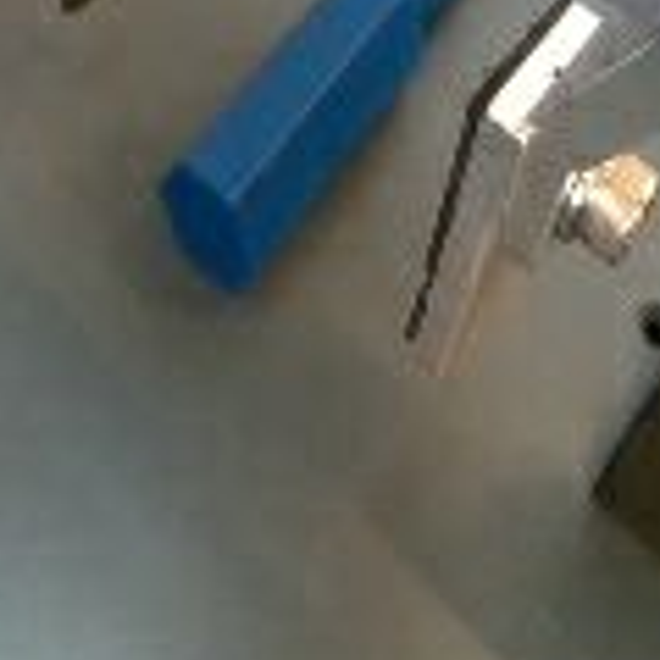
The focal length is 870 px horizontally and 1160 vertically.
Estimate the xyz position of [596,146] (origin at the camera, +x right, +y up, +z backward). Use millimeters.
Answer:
(31, 16, -107)

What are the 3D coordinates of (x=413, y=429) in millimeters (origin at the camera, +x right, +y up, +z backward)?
(14, -13, -153)

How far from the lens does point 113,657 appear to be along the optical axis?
0.129 m

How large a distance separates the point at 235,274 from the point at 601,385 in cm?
6.6

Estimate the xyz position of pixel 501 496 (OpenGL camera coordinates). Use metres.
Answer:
(0.028, -0.020, -0.150)

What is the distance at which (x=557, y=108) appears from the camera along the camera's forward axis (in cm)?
10.7

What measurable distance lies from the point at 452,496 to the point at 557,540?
0.017 m

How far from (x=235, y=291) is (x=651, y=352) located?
75 millimetres

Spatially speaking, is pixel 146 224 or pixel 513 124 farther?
pixel 146 224

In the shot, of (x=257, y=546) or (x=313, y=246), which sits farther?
(x=313, y=246)

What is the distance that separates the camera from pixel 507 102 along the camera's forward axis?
110 mm

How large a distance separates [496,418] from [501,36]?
0.073 meters

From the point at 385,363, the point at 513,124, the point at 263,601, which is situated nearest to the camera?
the point at 513,124

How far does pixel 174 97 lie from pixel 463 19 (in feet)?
0.218

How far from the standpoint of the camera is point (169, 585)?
0.443 ft

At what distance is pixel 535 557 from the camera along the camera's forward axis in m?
0.146

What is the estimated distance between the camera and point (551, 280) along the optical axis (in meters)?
0.170

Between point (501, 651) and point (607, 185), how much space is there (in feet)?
0.182

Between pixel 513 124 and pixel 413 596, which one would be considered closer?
pixel 513 124

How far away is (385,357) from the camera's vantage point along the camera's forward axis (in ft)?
0.517

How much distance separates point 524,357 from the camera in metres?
0.162

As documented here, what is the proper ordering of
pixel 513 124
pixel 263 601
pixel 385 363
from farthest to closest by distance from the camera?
pixel 385 363 → pixel 263 601 → pixel 513 124

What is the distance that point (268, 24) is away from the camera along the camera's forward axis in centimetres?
19.0
